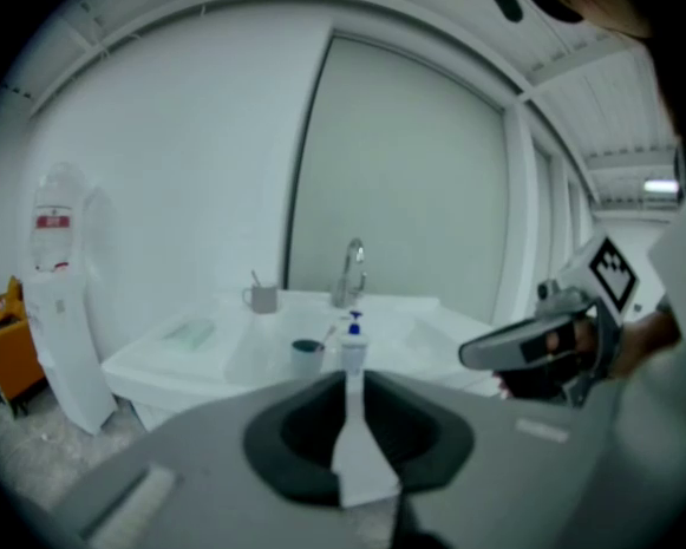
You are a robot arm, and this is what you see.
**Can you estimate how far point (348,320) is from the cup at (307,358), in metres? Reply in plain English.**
The distance separating the cup at (307,358) and point (348,320) is roughly 0.282 m.

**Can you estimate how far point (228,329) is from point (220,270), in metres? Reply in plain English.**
The distance separating point (220,270) and point (228,329) is roughly 0.316 m.

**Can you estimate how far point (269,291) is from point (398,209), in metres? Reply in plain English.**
The distance separating point (398,209) and point (269,291) is roughly 0.711 m.

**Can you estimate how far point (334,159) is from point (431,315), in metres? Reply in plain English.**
The distance separating point (431,315) and point (334,159) is roughly 0.830 m.

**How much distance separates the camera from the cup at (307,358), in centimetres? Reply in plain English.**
The distance between the lens and the cup at (307,358) is 34.9 cm.

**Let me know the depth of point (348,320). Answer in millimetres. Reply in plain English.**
The z-distance from the camera to point (348,320) is 614 mm.

